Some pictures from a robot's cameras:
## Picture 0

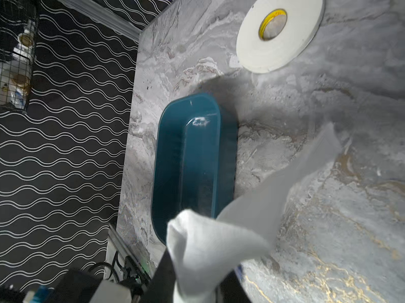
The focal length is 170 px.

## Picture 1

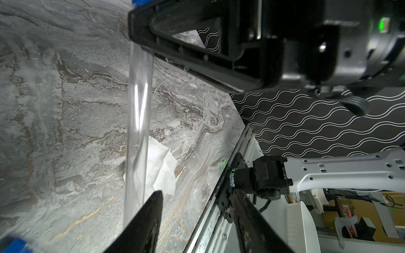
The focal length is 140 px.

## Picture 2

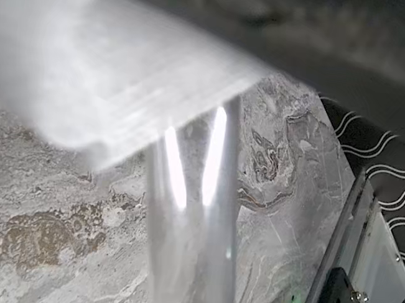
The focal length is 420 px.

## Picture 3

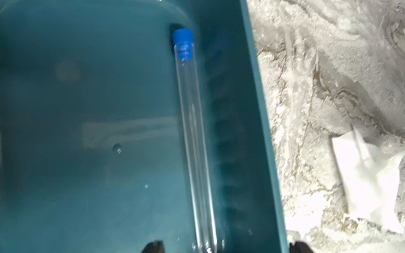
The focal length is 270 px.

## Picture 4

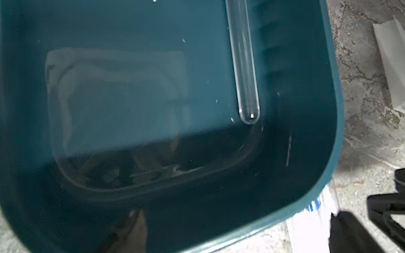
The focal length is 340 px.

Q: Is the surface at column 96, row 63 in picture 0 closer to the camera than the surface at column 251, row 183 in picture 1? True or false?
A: false
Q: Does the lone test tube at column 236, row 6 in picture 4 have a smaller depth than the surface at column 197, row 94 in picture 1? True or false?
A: true
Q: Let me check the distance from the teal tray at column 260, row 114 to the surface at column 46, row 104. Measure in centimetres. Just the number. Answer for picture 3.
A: 13.1
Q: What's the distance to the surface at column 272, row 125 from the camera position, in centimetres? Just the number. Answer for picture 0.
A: 24.9
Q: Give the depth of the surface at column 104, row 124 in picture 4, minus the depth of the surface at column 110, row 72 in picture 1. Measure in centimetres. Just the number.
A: -5.7
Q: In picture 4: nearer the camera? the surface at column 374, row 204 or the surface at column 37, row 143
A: surface at column 37, row 143
